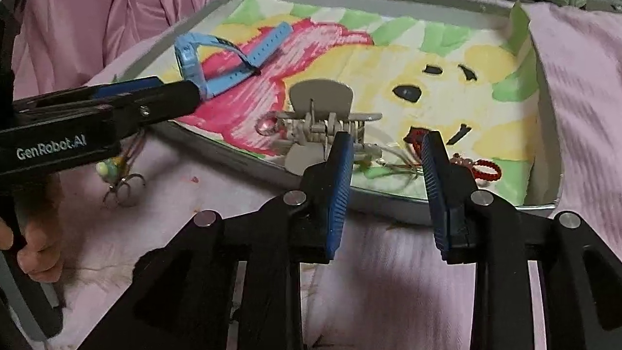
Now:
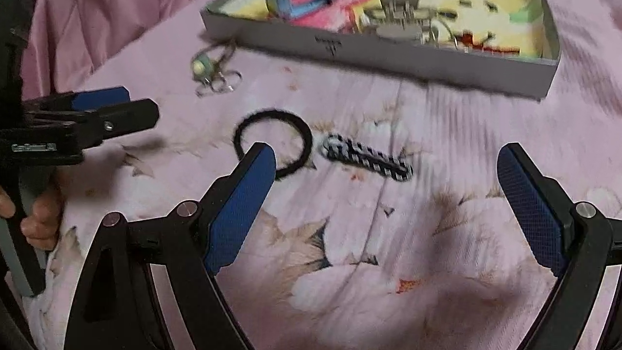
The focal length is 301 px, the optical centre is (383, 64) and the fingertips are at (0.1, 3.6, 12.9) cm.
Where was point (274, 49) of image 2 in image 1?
[185, 145]
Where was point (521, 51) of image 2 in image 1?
[504, 168]
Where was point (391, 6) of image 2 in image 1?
[309, 119]
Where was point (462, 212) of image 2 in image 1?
out of view
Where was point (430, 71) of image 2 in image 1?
[367, 206]
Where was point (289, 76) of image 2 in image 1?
[195, 191]
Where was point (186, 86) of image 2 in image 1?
[94, 187]
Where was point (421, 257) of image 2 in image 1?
out of view
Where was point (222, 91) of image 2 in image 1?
[126, 203]
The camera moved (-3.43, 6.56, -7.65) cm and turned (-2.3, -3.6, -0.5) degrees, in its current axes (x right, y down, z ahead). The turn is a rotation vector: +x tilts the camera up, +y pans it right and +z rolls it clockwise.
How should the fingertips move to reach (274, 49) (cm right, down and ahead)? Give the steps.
In image 1: (185, 145)
Lens distortion: too large to triangulate
Depth by eye: about 26.5 cm
Right of the camera: about -10.1 cm
Down from the camera: about -1.4 cm
Offset = (right, down, depth) - fingertips = (-10.1, -1.4, 26.5) - (0.1, 3.6, 12.9) = (-10.2, -5.0, 13.6) cm
Between the fingers? no
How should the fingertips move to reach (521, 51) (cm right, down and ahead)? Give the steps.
In image 1: (504, 168)
Lens distortion: too large to triangulate
Depth by eye: about 25.4 cm
Right of the camera: about 12.5 cm
Down from the camera: about -1.2 cm
Offset = (right, down, depth) - fingertips = (12.5, -1.2, 25.4) - (0.1, 3.6, 12.9) = (12.4, -4.8, 12.5) cm
Between the fingers? no
